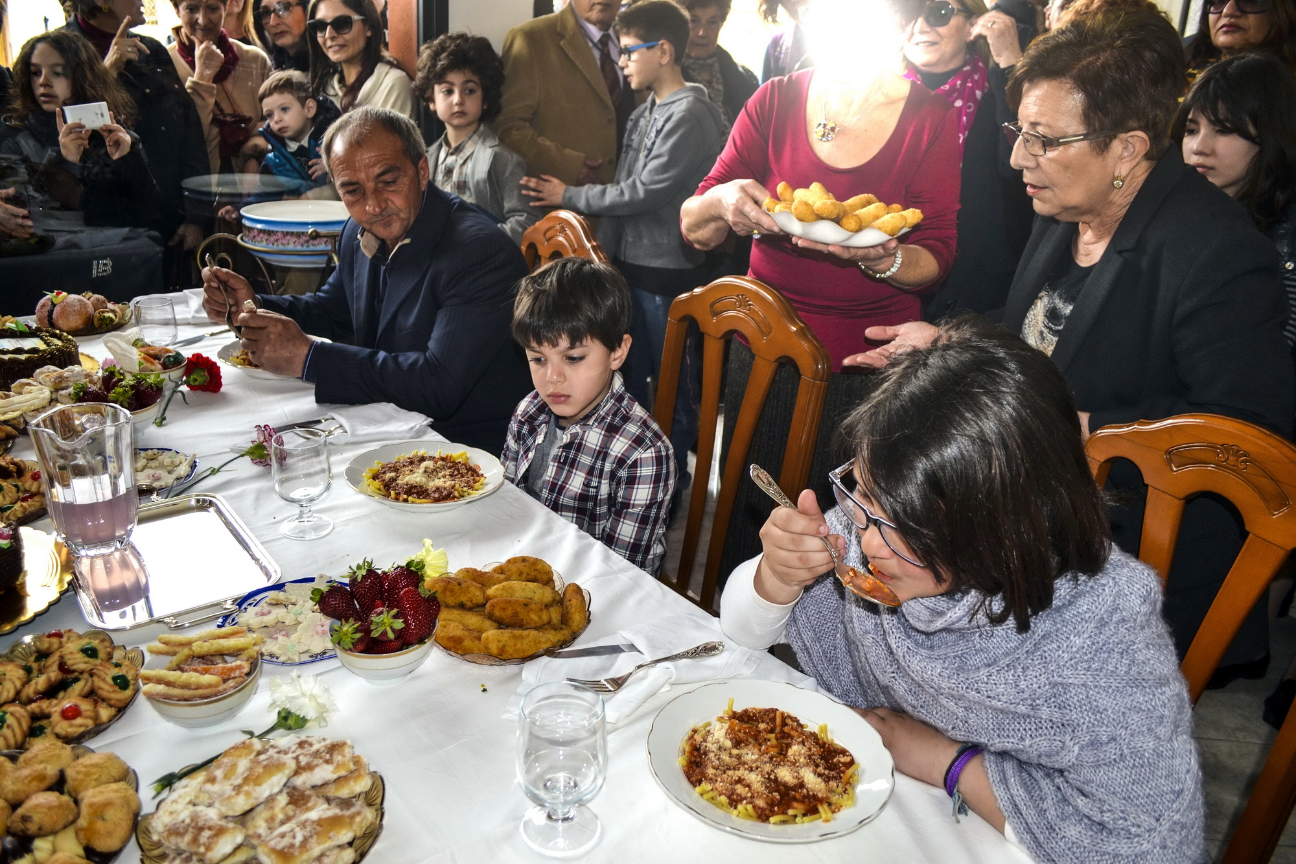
closest to cam between the silver fork located at (x=643, y=665) and the drinking glass located at (x=561, y=767)?
the drinking glass

Find the real distance, not the image one, between the silver fork located at (x=643, y=665) and the plate of pasta with sauce located at (x=770, y=760). Give it in m.
0.21 metres

Which is the bigger of the two objects in reality, the drinking glass located at (x=561, y=767) or the plate of pasta with sauce located at (x=770, y=760)?
the plate of pasta with sauce

Before I go further, how long is the white dinner plate located at (x=803, y=711)? Give it in m.
0.26 metres

